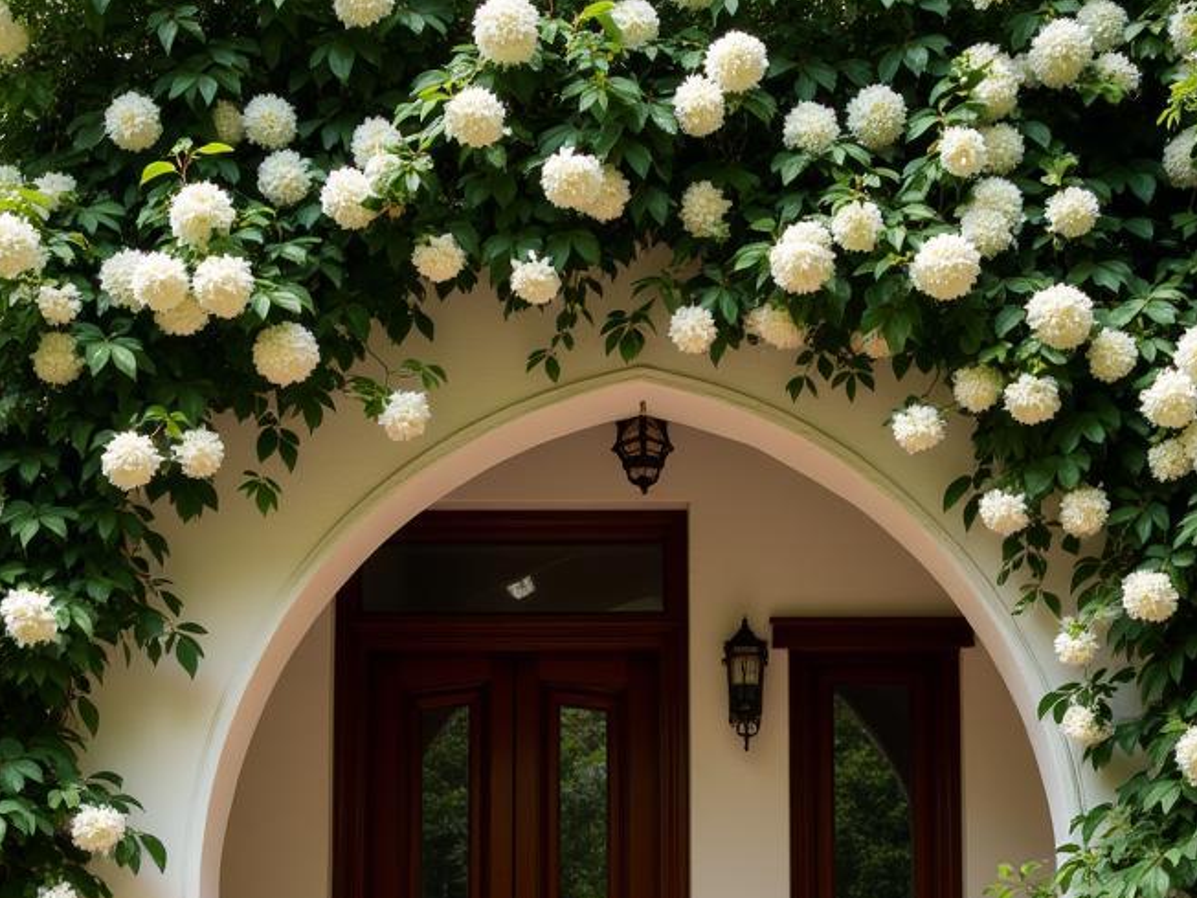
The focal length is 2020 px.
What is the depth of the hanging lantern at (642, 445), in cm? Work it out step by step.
Endpoints: (644, 406), (644, 495)
Real size ~ 28.8 cm
Size in pixels = 495 - 406 = 89 px
Distance = focal length * real size / size in pixels = 2020 * 28.8 / 89 = 653.7 cm
